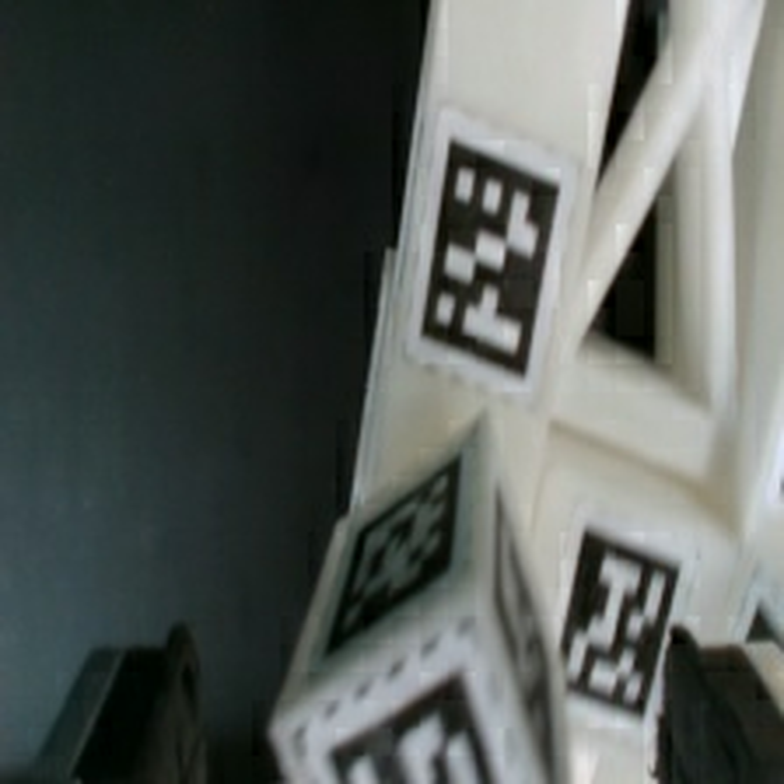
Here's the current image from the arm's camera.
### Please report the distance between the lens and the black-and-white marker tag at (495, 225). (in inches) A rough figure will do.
4 in

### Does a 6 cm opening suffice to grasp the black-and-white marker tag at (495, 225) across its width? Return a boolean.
true

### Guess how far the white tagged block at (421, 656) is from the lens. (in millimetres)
69 mm

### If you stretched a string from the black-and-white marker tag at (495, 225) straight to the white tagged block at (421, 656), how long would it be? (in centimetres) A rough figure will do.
5 cm

